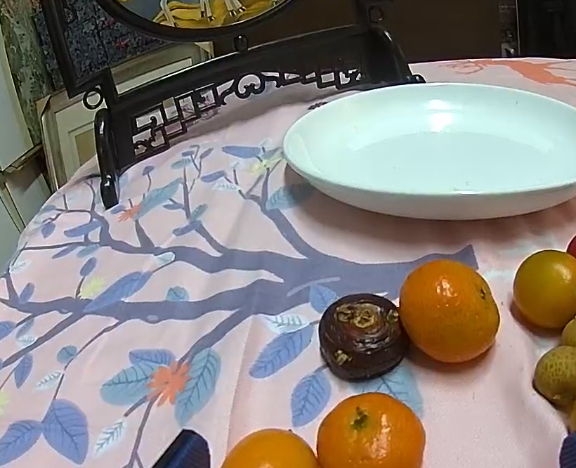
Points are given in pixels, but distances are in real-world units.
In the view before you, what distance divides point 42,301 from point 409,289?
0.29 m

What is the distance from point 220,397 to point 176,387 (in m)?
0.03

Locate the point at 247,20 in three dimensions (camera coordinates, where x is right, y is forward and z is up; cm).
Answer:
(-5.8, 45.9, 24.9)

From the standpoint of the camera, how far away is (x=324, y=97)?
1.785 ft

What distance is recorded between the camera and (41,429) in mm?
196

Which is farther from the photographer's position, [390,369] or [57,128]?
[57,128]

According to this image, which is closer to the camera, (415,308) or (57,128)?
(415,308)

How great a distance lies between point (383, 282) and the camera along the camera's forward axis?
0.22m

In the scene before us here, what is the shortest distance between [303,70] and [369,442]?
1.567 ft

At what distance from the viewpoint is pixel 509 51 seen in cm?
106.4

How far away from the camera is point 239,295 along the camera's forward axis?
243 mm

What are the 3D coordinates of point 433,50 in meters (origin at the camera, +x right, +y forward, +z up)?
(0.382, 1.107, 0.539)

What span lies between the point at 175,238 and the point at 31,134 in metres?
1.33

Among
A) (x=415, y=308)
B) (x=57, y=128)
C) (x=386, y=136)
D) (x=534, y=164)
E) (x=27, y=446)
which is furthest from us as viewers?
(x=57, y=128)

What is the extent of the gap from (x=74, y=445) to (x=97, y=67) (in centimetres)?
143.9

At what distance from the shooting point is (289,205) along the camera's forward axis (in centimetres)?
31.1

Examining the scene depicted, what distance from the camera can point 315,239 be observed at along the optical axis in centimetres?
27.1

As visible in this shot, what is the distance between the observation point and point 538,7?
2.991 ft

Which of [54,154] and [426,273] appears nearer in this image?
[426,273]

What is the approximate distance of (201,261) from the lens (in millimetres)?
285

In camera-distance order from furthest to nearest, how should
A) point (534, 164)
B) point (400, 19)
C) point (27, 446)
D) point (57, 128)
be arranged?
point (57, 128) → point (400, 19) → point (534, 164) → point (27, 446)

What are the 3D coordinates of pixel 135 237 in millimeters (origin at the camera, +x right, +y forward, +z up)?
(-127, 345, 1)

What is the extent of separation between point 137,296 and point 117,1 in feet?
1.09
